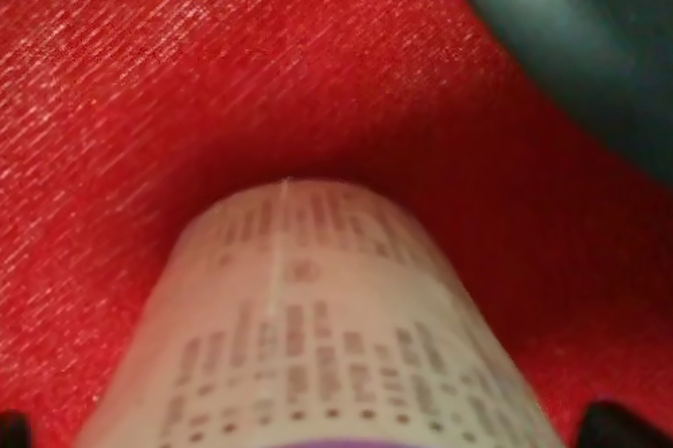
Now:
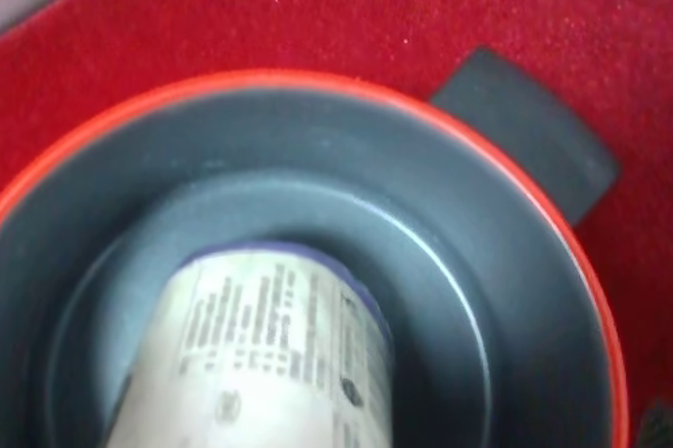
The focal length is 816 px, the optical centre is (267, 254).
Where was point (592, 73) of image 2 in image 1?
out of view
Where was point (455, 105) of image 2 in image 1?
out of view
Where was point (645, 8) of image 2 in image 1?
out of view
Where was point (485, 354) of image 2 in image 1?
out of view
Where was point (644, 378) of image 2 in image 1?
out of view
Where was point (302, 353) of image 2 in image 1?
moved
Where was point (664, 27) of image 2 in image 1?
out of view
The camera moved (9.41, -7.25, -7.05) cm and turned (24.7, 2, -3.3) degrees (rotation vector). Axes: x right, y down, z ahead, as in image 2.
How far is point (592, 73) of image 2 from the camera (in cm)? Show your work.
Match in image 1: out of view, so can't triangulate
Depth by eye ≈ 24.9 cm
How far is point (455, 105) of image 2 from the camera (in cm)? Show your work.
Match in image 1: out of view, so can't triangulate
Depth by eye ≈ 18.2 cm
